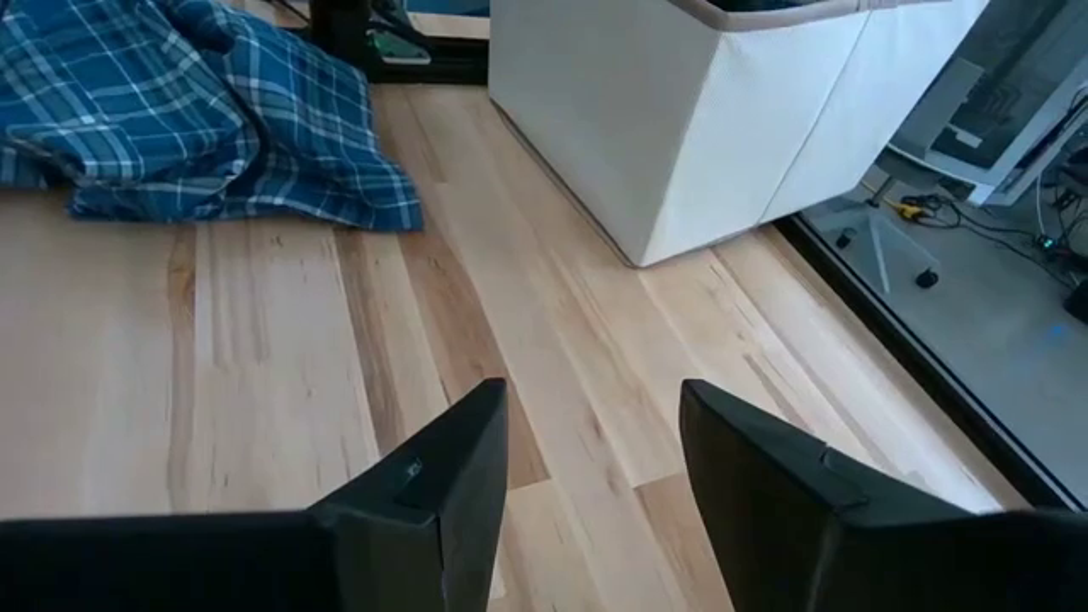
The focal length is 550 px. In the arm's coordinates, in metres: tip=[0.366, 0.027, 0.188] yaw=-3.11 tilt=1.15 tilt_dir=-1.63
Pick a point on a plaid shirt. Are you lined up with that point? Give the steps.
Plaid shirt: at (175, 107)
Where the gripper would land if lowered vertically: below the image
Error right in the image ≈ -0.248 m
Error up in the image ≈ 0.289 m
Image right, in the arm's axes = (cos(yaw), sin(yaw)) = (cos(-3.11), sin(-3.11)) = (-1.000, -0.032)
Image up, in the arm's axes = (-sin(yaw), cos(yaw)) = (0.032, -1.000)
Move = error right × image right + error up × image up = -0.248 × (-1.000, -0.032) + 0.289 × (0.032, -1.000) = (0.257, -0.281) m
Target = tip + move = (0.366, 0.027) + (0.257, -0.281) = (0.623, -0.254) m
Distance to move = √(0.257² + (-0.281)²) = 0.381 m
Lined up (within 0.02 m)? 0.381 ≥ 0.02, so no
